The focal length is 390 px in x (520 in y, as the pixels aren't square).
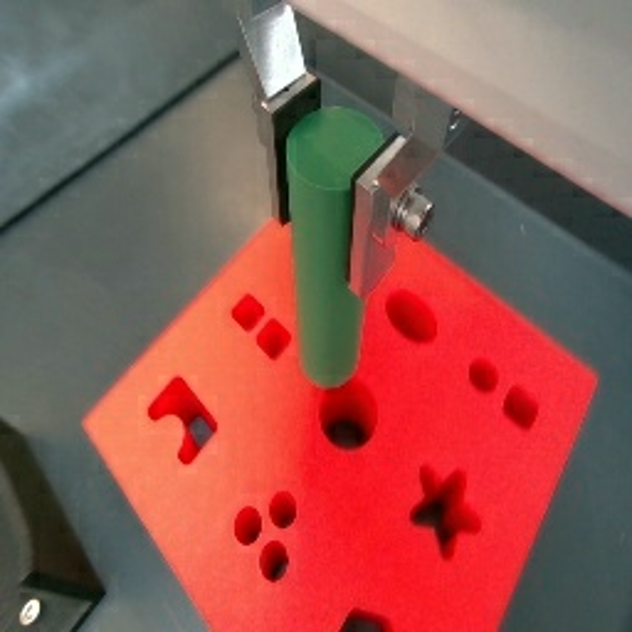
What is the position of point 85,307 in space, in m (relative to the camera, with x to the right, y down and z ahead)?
(-0.195, -0.006, 0.333)

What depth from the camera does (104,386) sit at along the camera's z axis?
0.30 meters

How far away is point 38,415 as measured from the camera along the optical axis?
0.958ft

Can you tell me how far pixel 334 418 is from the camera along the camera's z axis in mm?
269

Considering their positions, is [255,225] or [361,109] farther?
[361,109]

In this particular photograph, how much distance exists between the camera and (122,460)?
22.4 centimetres

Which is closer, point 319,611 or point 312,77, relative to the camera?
point 312,77

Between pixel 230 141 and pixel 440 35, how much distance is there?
1.236ft

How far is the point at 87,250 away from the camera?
1.182ft

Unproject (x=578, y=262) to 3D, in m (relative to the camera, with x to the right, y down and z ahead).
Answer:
(0.238, -0.035, 0.336)

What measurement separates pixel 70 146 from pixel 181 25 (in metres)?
0.17

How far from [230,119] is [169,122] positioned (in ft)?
0.23

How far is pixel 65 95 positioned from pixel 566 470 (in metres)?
0.52

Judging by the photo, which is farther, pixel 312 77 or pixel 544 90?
pixel 312 77

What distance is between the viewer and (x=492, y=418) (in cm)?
22.8

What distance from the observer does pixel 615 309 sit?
31.5cm

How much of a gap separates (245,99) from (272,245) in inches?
8.89

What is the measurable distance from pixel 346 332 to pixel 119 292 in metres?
0.26

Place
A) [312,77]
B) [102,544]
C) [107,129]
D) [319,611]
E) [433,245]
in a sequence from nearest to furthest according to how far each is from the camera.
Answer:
1. [312,77]
2. [319,611]
3. [102,544]
4. [433,245]
5. [107,129]

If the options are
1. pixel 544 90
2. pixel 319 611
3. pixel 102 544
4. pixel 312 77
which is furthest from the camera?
pixel 102 544

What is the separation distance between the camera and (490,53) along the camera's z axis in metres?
0.07

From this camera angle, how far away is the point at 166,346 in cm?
25.5

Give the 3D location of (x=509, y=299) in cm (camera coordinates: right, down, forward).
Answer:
(16.9, -1.0, 32.3)
